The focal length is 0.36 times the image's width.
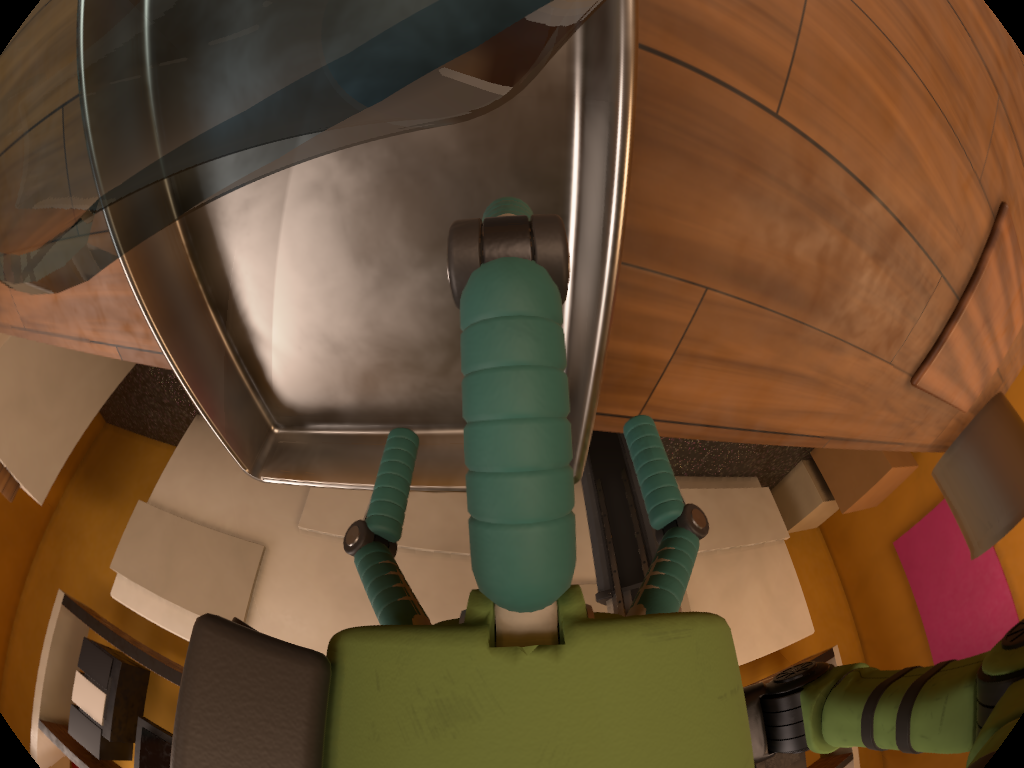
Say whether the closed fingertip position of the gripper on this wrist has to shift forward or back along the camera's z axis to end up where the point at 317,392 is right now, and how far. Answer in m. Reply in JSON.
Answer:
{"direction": "forward", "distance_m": 0.112}

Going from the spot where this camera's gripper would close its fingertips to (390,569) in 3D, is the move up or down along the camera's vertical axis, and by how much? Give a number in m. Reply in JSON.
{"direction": "down", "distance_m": 0.060}

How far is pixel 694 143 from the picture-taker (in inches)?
5.76

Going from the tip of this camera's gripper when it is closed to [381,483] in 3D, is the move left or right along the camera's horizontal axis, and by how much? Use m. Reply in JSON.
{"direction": "left", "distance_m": 0.050}

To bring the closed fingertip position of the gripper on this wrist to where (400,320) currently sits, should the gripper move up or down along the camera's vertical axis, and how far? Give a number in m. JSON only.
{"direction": "up", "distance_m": 0.035}

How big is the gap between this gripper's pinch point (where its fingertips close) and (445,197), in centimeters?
10.0

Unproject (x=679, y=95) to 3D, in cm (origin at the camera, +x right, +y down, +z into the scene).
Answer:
(8.4, -14.4, 13.0)

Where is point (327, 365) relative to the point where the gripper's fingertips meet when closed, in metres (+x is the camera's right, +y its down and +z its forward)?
(-0.128, -0.010, 0.096)

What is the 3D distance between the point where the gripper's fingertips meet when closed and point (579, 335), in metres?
0.072

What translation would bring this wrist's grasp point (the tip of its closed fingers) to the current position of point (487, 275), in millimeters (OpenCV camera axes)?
(-5, -11, -89)

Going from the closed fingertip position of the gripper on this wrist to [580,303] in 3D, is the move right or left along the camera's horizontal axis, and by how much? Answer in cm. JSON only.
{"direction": "right", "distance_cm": 3.3}

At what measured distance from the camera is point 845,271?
0.187 metres

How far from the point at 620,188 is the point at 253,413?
293 mm

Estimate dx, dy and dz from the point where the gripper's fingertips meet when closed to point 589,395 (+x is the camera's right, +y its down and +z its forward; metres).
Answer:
(0.037, 0.008, 0.049)

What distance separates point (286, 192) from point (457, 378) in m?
0.157

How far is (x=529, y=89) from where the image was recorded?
5.01 inches

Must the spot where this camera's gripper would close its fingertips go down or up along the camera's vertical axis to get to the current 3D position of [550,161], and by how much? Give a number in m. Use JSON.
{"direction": "up", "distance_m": 0.103}

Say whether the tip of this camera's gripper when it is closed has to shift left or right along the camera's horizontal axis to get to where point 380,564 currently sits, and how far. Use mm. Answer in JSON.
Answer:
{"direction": "left", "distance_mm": 44}

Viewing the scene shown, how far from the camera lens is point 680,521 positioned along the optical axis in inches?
4.32

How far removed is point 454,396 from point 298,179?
0.557 ft
